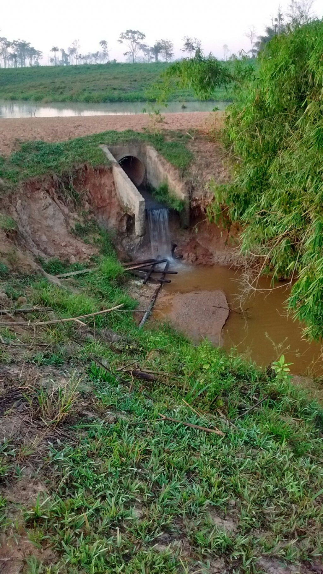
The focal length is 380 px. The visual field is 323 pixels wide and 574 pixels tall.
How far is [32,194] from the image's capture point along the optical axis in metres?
9.51

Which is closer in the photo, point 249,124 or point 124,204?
point 249,124

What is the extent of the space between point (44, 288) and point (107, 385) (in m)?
3.26

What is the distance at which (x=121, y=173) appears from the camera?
10.5 metres

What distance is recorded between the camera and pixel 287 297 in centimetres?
945

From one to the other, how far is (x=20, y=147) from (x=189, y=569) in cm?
1100

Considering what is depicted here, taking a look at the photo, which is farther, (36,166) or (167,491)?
(36,166)

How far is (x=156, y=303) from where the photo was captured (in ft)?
29.9

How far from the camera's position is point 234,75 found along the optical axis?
9.82m

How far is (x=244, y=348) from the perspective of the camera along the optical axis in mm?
7656

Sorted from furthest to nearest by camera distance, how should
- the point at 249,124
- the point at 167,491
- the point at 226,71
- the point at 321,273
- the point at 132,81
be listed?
the point at 132,81 > the point at 226,71 > the point at 249,124 > the point at 321,273 > the point at 167,491

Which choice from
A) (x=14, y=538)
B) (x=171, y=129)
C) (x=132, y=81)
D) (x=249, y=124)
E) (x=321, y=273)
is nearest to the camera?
(x=14, y=538)

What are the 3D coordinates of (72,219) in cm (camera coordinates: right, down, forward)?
(-239, -181, 1012)

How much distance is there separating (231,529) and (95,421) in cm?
130

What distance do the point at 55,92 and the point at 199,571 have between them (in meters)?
34.9

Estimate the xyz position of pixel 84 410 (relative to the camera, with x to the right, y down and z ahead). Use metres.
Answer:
(-0.67, 1.08, 3.29)

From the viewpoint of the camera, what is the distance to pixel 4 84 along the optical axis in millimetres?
35250

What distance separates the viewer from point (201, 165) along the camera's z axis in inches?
440

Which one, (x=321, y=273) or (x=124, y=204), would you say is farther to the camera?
(x=124, y=204)

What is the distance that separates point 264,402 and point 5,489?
2.84 meters

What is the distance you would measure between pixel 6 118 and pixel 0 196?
26.0ft

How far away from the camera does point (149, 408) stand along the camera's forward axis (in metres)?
3.59

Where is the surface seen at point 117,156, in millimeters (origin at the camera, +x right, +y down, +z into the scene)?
(-1375, -4047, 11664)
